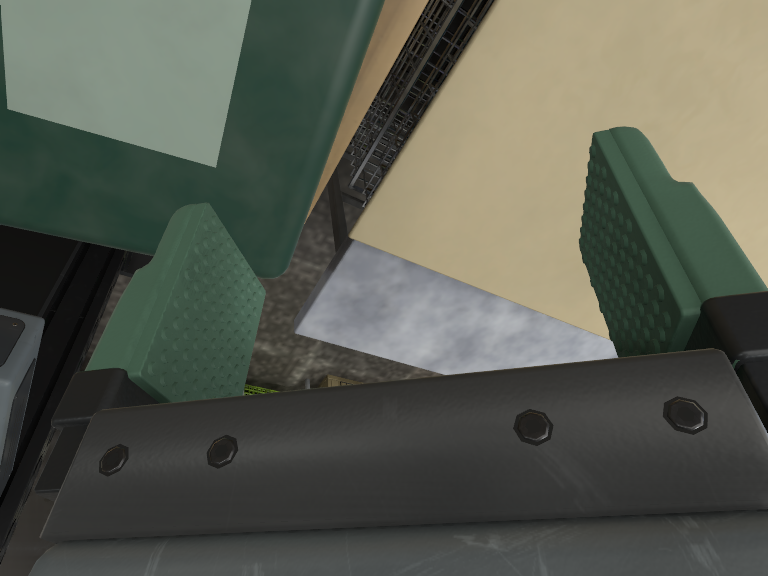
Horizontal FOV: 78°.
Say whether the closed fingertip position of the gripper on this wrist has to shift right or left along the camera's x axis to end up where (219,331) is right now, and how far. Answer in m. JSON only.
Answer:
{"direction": "left", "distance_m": 0.047}

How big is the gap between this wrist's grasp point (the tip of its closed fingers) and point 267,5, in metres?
0.212

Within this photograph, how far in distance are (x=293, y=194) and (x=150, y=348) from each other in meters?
0.270

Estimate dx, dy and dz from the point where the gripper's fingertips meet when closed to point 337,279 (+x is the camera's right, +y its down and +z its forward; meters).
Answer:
(-0.058, 0.008, 0.412)

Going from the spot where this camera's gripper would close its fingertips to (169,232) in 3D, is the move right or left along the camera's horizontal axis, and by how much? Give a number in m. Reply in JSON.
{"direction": "left", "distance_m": 0.058}

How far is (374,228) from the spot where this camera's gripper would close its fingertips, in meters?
0.368

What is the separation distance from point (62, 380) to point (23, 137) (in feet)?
1.746

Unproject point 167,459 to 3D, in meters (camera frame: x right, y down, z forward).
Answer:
(-0.032, 0.025, 0.069)

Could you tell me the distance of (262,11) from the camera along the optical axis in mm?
272

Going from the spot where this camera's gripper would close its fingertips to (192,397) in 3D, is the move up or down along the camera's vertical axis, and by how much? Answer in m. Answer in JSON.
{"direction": "down", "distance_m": 0.041}

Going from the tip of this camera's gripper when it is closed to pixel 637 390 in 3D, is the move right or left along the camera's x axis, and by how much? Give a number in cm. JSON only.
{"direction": "right", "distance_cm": 2.8}

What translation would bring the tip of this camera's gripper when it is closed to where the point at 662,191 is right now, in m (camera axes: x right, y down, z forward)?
(0.048, -0.001, -0.040)

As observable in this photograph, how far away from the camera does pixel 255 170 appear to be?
335 millimetres

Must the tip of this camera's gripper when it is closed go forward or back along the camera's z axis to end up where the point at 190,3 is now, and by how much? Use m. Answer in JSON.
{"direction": "forward", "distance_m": 0.134}

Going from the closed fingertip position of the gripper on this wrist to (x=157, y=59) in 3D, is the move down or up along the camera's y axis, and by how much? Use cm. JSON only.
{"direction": "up", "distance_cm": 11.7}

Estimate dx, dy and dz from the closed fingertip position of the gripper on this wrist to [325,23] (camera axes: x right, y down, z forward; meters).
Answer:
(-0.039, -0.139, 0.150)

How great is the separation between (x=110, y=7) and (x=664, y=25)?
1.370 ft

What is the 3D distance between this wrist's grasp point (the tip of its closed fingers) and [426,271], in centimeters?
42.7

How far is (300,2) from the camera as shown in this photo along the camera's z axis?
10.70 inches

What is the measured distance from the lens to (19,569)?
4.502 ft
